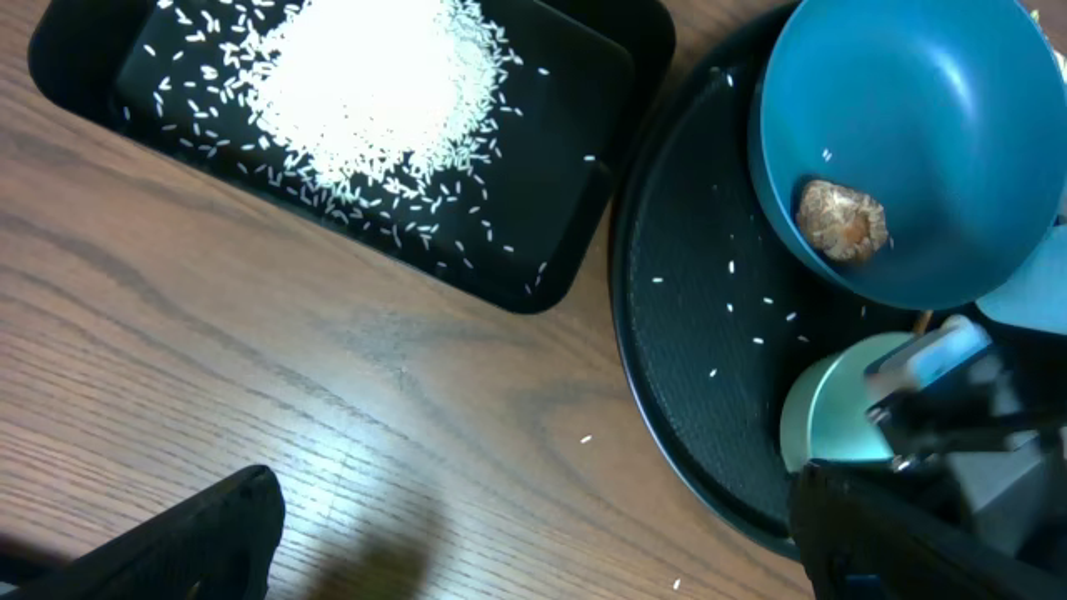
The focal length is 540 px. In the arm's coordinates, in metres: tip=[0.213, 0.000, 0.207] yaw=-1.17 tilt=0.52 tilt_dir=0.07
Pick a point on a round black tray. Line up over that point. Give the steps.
Round black tray: pixel (724, 332)
Spot straight below the gripper: (466, 370)
Gap right in the picture: about 0.156 m
Gap up in the picture: about 0.023 m
Picture right, in the arm's axes = (cos(yaw), sin(yaw)) = (cos(-1.17), sin(-1.17)) = (0.390, -0.921)
Picture up, in the arm's axes = (-sin(yaw), cos(yaw)) = (0.921, 0.390)
Move = gap right * picture right + gap up * picture up = 0.156 * (0.390, -0.921) + 0.023 * (0.921, 0.390) = (0.082, -0.135) m
New position = tip + move = (0.213, 0.000) + (0.082, -0.135) = (0.295, -0.135) m
Length of the move = sqrt(0.082^2 + (-0.135)^2) = 0.158 m
Lined up already (within 0.02 m)? 0.158 >= 0.02, so no
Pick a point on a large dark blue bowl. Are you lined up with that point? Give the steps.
Large dark blue bowl: pixel (909, 109)
Spot straight below the gripper: (466, 370)
Gap right in the picture: about 0.281 m
Gap up in the picture: about 0.170 m
Picture right, in the arm's axes = (cos(yaw), sin(yaw)) = (cos(-1.17), sin(-1.17)) = (0.390, -0.921)
Picture up, in the arm's axes = (-sin(yaw), cos(yaw)) = (0.921, 0.390)
Move = gap right * picture right + gap up * picture up = 0.281 * (0.390, -0.921) + 0.170 * (0.921, 0.390) = (0.266, -0.193) m
New position = tip + move = (0.213, 0.000) + (0.266, -0.193) = (0.479, -0.193) m
Length of the move = sqrt(0.266^2 + (-0.193)^2) = 0.329 m
Lined up (within 0.02 m)? 0.329 >= 0.02, so no
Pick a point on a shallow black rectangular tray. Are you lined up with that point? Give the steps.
Shallow black rectangular tray: pixel (597, 40)
Spot straight below the gripper: (466, 370)
Gap right in the picture: about 0.074 m
Gap up in the picture: about 0.197 m
Picture right, in the arm's axes = (cos(yaw), sin(yaw)) = (cos(-1.17), sin(-1.17)) = (0.390, -0.921)
Picture up, in the arm's axes = (-sin(yaw), cos(yaw)) = (0.921, 0.390)
Move = gap right * picture right + gap up * picture up = 0.074 * (0.390, -0.921) + 0.197 * (0.921, 0.390) = (0.210, 0.009) m
New position = tip + move = (0.213, 0.000) + (0.210, 0.009) = (0.423, 0.009) m
Length of the move = sqrt(0.210^2 + 0.009^2) = 0.210 m
Lined up (within 0.02 m)? 0.210 >= 0.02, so no
